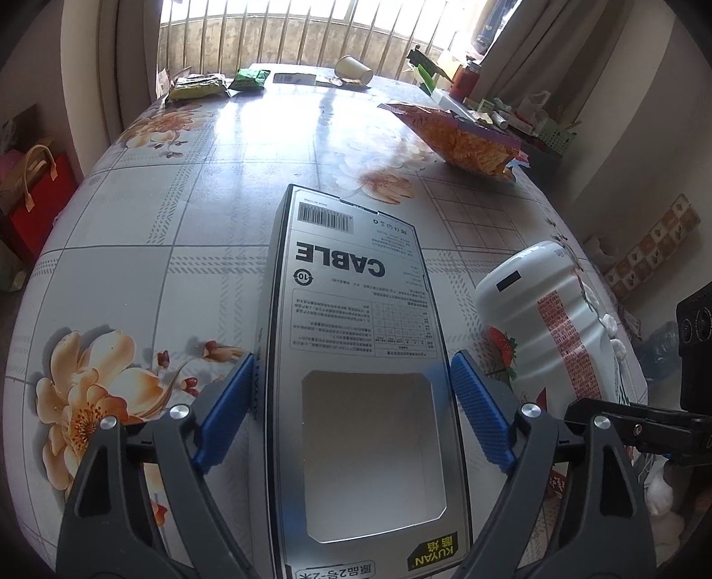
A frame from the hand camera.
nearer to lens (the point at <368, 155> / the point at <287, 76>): The point at <368, 155>.
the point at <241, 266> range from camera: 151mm.
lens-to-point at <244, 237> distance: 163mm.
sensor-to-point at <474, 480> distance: 112mm.
